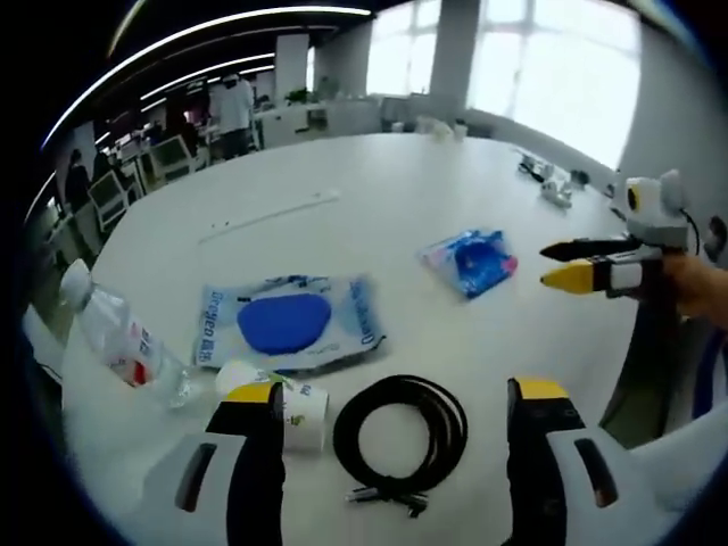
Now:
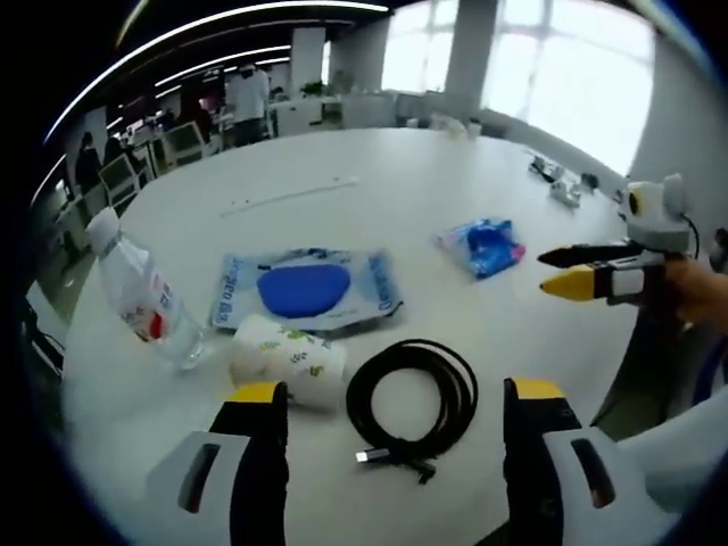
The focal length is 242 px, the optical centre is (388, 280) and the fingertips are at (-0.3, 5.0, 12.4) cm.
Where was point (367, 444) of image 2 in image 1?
[356, 482]
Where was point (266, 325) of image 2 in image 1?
[243, 374]
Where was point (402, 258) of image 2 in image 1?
[386, 281]
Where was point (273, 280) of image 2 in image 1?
[253, 313]
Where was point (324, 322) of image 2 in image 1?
[305, 359]
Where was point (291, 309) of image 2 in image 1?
[272, 346]
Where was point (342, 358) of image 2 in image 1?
[323, 404]
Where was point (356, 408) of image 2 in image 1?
[343, 447]
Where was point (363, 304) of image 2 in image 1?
[345, 338]
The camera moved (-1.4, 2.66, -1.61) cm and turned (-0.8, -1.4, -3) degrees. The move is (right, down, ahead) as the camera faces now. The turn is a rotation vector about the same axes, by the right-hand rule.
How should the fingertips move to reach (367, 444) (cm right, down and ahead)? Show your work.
In image 1: (356, 482)
Lens distortion: too large to triangulate
Depth ≈ 16.5 cm
Right of the camera ≈ -1.7 cm
Down from the camera ≈ 13.4 cm
Offset = (right, down, depth) − fingertips = (-1.7, 13.4, 16.5) − (-0.3, 5.0, 12.4) = (-1.4, 8.4, 4.1) cm
Is that point where the fingertips would close? no
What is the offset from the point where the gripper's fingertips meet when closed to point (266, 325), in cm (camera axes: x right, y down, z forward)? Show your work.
In image 1: (243, 374)
Lens distortion: too large to triangulate
Depth ≈ 16.5 cm
Right of the camera ≈ -9.3 cm
Down from the camera ≈ 3.4 cm
Offset = (right, down, depth) − fingertips = (-9.3, 3.4, 16.5) − (-0.3, 5.0, 12.4) = (-9.0, -1.6, 4.1) cm
Is that point where the fingertips would close? no
